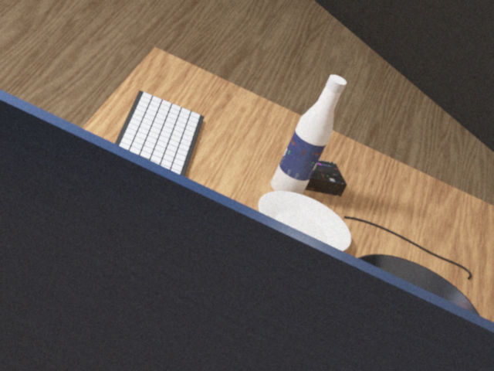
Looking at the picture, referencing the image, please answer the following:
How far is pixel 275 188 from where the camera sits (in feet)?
6.91

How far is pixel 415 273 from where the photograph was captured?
1987 mm

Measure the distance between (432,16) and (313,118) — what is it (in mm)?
2856

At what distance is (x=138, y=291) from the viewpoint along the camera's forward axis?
1365 mm

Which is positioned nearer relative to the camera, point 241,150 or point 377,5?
point 241,150

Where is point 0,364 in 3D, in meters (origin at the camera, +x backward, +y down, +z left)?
(-1.457, 0.218, 0.301)

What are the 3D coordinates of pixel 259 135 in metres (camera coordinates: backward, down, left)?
(-2.262, -0.094, -0.024)

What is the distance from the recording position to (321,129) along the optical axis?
203.7 cm

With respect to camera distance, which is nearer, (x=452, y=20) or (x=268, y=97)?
(x=268, y=97)

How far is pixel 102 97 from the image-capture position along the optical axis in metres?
3.77

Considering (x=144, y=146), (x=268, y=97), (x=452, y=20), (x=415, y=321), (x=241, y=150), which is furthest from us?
(x=452, y=20)

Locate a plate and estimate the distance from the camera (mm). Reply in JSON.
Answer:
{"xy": [306, 217], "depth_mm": 2063}

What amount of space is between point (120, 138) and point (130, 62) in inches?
81.27

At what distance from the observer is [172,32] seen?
438.4 centimetres

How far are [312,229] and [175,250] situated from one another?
2.393 ft

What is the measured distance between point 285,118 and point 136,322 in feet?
3.43

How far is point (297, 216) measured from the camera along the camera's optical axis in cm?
205.5

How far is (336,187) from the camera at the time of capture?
2165 millimetres
